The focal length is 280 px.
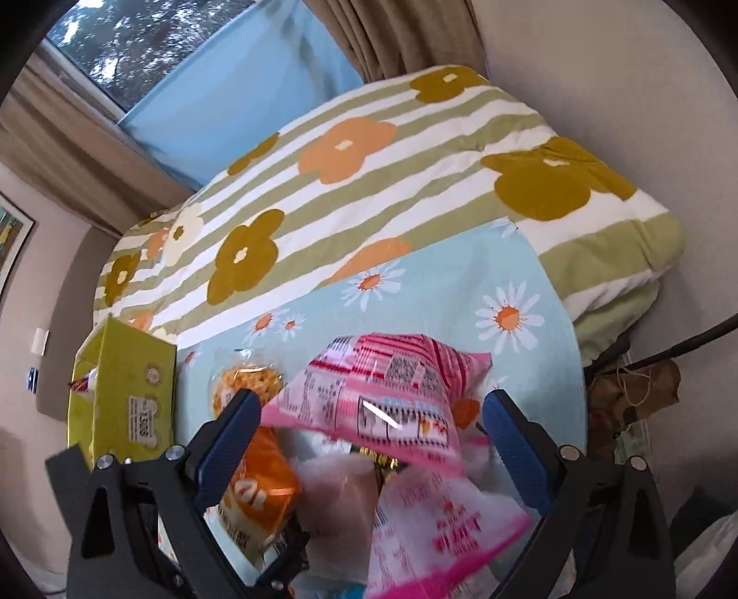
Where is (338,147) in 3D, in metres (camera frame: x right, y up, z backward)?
(-0.082, 0.461, -0.683)

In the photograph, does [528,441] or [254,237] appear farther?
[254,237]

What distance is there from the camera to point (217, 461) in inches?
2.89

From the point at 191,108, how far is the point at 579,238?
5.080ft

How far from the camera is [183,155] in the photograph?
3.566 ft

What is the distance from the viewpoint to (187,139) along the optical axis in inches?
40.03

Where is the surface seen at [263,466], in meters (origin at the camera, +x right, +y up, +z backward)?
(-0.067, -0.098, -0.155)

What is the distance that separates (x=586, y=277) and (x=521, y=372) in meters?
0.237

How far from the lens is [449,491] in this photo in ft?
0.374

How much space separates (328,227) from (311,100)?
0.953 meters

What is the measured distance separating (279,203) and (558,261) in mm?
666

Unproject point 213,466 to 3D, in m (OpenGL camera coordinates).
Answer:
(-0.049, -0.048, -0.071)

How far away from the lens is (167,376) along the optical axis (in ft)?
1.013

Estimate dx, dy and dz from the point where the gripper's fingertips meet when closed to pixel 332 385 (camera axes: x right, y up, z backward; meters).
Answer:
(-0.020, 0.000, -0.012)

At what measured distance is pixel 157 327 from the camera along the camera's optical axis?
798mm

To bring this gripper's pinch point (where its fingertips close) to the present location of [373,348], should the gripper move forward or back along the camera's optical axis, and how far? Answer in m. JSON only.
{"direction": "forward", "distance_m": 0.021}

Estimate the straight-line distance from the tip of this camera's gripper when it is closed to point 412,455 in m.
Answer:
0.035

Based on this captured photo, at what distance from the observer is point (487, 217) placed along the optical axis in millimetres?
374

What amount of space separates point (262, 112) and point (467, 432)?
1463mm

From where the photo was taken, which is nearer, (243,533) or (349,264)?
(243,533)

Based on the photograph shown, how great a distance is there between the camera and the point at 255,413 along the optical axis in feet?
0.350

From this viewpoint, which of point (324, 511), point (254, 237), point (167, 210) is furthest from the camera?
point (167, 210)

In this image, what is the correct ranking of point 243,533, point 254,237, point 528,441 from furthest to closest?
point 254,237, point 243,533, point 528,441

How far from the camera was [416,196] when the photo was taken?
0.499m

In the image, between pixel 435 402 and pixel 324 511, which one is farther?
pixel 324 511

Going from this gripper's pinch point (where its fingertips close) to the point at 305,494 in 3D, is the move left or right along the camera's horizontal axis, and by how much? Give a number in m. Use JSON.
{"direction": "left", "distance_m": 0.044}

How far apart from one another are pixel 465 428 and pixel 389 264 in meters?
0.156
